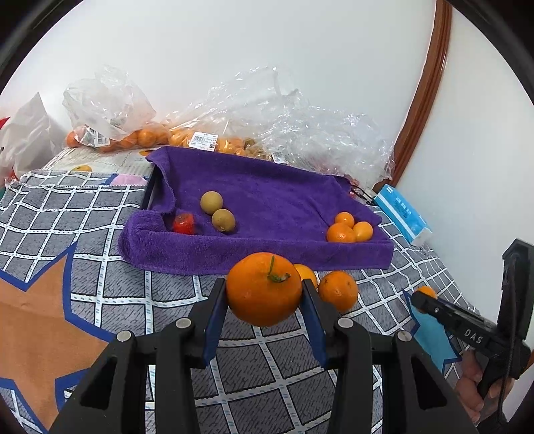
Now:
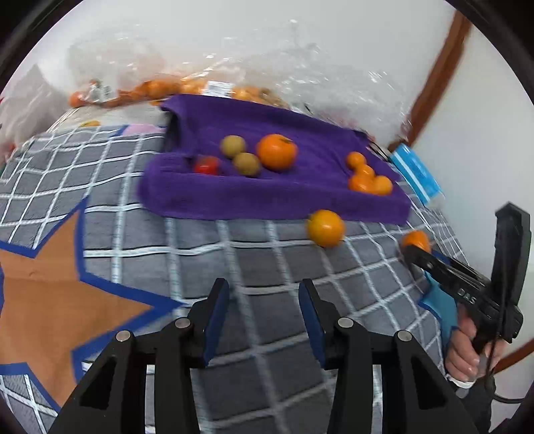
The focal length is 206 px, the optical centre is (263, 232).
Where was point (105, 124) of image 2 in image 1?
[96, 170]
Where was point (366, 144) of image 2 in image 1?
[348, 189]
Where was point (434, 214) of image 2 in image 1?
[421, 250]
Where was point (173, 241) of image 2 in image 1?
[150, 293]
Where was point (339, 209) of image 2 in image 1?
[316, 259]
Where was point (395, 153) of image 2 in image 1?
[379, 194]
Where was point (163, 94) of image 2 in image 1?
[152, 143]
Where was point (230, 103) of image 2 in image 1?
[212, 156]
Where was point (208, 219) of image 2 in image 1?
[184, 274]
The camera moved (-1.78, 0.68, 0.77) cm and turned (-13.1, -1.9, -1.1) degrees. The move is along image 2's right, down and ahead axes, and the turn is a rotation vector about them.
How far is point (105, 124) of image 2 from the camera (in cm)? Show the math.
Same point in image 1: (96, 170)
Lens distortion: too large to triangulate
Estimated depth ≈ 19.9 cm
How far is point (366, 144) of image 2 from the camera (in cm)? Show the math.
Same point in image 1: (348, 189)
Lens distortion: too large to triangulate
Estimated depth ≈ 38.0 cm
